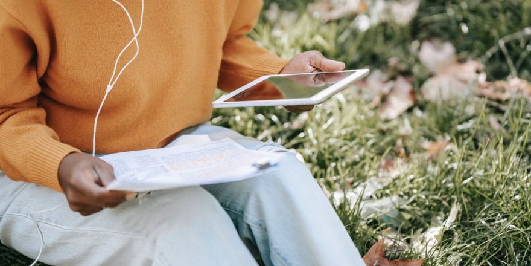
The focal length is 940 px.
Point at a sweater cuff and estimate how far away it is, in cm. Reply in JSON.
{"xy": [48, 161], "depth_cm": 148.3}
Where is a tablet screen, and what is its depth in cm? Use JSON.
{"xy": [290, 86], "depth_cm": 165.1}
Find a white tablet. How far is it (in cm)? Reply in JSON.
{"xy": [291, 89], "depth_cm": 161.8}
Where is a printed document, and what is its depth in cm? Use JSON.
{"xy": [188, 165], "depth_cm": 143.8}
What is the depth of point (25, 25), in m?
1.521
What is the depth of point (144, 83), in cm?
165.8
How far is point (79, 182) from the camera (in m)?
1.414
